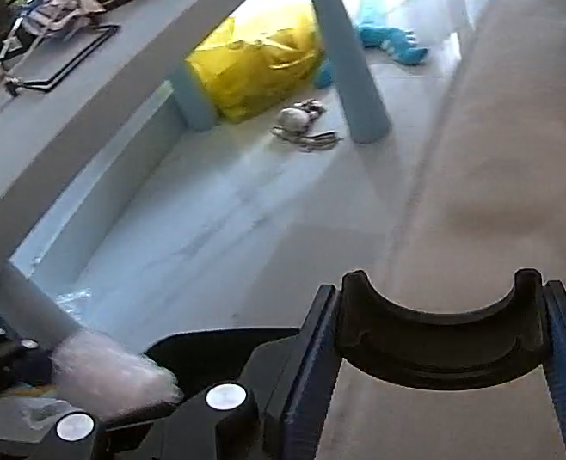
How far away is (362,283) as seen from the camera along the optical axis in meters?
0.121

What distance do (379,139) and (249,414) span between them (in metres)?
0.947

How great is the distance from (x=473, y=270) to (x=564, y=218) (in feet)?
0.153

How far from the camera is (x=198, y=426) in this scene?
8.2cm

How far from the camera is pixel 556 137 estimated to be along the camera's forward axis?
24.0 centimetres

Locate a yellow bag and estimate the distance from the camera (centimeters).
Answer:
(261, 64), 114.7 centimeters

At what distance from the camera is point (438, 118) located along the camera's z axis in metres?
0.324

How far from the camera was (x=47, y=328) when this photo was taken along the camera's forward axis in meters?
0.490

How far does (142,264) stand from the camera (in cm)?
102.9

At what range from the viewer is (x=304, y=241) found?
0.896 metres

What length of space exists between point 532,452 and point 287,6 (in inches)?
49.42

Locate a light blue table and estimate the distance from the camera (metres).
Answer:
[141,60], 0.518 metres

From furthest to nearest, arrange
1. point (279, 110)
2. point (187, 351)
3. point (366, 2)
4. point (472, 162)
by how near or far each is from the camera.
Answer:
point (366, 2), point (279, 110), point (187, 351), point (472, 162)

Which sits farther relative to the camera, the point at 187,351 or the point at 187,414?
the point at 187,351

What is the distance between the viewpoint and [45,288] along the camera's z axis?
3.350 ft

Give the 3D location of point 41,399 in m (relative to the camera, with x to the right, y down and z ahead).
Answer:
(-0.434, 0.294, 0.821)

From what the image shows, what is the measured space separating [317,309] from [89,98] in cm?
43.8

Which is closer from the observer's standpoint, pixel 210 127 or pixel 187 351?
pixel 187 351

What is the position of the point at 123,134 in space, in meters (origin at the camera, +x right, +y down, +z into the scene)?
(-0.372, -0.201, 1.161)
